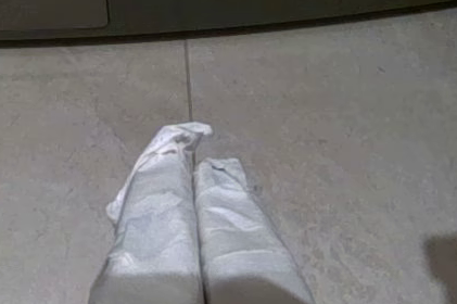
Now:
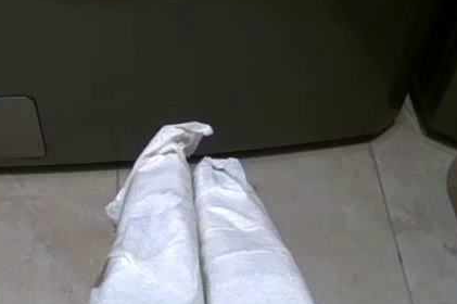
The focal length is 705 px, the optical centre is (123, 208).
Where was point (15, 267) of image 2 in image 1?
[81, 154]
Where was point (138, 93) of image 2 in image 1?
out of view
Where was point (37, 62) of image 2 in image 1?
out of view
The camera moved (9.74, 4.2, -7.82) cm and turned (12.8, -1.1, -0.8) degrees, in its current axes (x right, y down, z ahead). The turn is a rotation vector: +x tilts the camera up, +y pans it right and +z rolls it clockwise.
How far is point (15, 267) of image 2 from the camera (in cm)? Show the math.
Match in image 1: (81, 154)
Lens distortion: small
With the camera's turn undone = (81, 154) rotated by (-12.8, 1.1, 0.8) degrees = (94, 312)
Shift in x = 94 - 15 = 79 px
Pixels from centre = 94 - 123 = -29 px
Depth = (focal length * move right - pixels from centre * move ahead) / shift = (705 * 9.74 - (-29) * (-7.82)) / 79 = (6866.7 - 226.78) / 79 = 6639.92 / 79 = 84.0 cm
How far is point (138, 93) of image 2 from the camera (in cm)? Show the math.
Match in image 1: out of view, so can't triangulate
Depth by eye ≈ 80.2 cm
